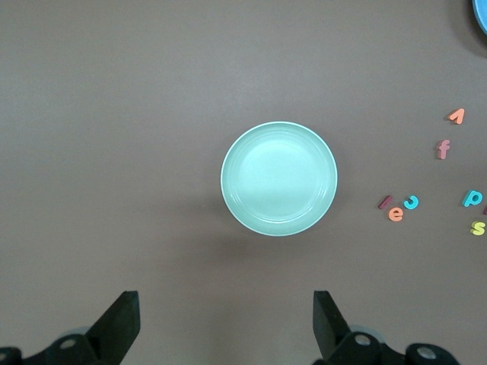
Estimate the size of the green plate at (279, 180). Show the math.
True size ≈ 19.5 cm
Opposite edges: (221, 178), (336, 178)
Size in the image = 336 − 221 = 115 px
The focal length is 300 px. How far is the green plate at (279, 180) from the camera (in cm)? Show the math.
Depth = focal length × true size / size in the image = 300 × 19.5 / 115 = 50.9 cm
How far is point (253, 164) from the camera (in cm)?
51.3
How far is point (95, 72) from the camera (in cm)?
49.8
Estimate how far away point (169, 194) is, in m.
0.533
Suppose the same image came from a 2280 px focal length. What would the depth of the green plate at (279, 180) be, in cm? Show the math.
Depth = focal length × true size / size in the image = 2280 × 19.5 / 115 = 386.6 cm
